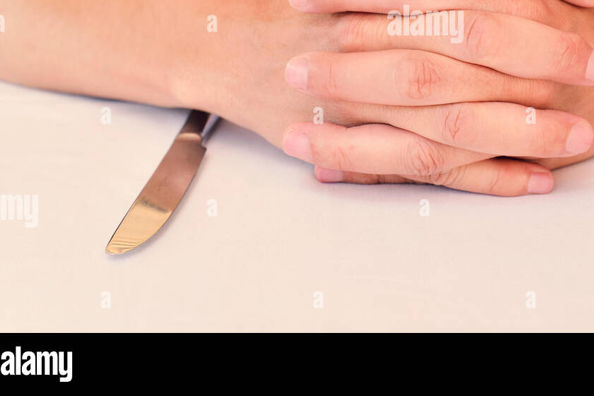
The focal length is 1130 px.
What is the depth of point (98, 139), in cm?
44.0
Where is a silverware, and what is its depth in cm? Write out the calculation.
Position in the image: (165, 185)
Opposite edges: (119, 253), (211, 115)
Span in the image = √((211 − 119)² + (253 − 115)²) = 166 px
Actual span ≈ 6.0 cm
Depth = focal length × actual span ÷ span in the image = 1130 × 6.0 ÷ 166 = 40.8 cm
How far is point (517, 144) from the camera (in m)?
0.415
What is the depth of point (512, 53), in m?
0.420
